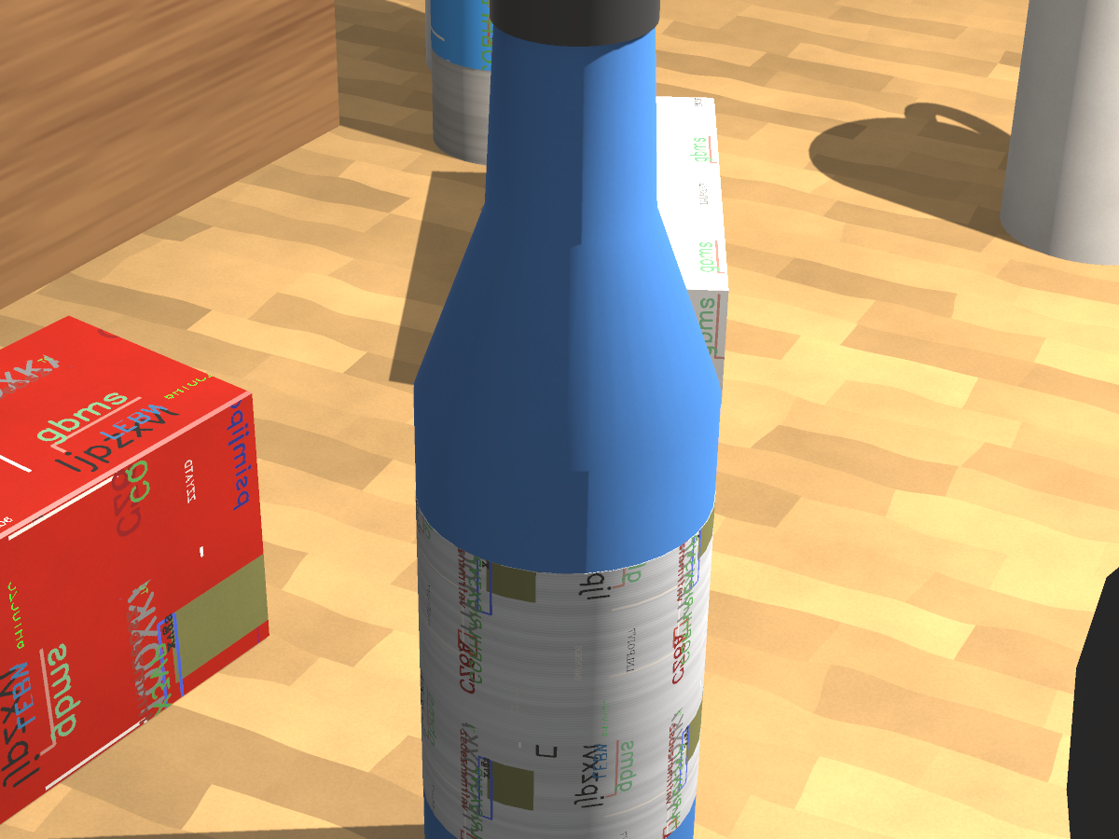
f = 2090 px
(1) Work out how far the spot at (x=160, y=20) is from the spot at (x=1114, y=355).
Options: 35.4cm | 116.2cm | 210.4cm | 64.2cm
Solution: 35.4cm
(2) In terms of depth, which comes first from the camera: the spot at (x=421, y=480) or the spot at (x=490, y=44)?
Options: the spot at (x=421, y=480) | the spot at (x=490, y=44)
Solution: the spot at (x=421, y=480)
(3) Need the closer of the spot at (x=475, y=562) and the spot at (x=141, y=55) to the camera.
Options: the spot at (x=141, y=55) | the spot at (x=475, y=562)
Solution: the spot at (x=475, y=562)
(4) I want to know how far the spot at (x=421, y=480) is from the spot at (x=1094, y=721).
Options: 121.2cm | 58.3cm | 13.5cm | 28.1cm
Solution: 13.5cm
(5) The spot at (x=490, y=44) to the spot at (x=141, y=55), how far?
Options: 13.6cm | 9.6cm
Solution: 13.6cm
